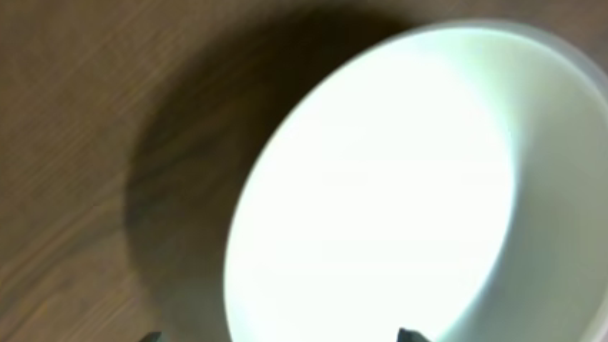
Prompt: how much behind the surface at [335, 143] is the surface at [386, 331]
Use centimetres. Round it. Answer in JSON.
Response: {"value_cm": 4}

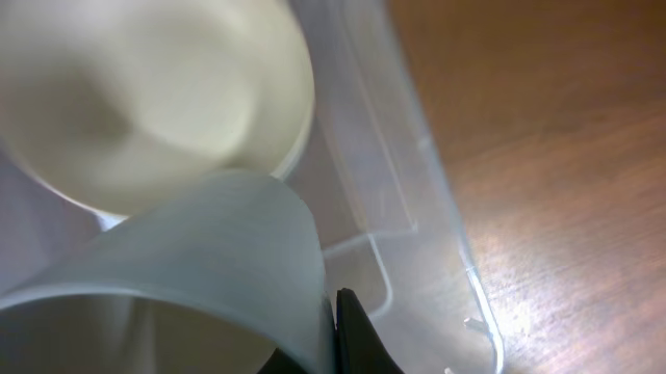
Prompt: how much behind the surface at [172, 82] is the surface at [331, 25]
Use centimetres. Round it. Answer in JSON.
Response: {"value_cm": 6}

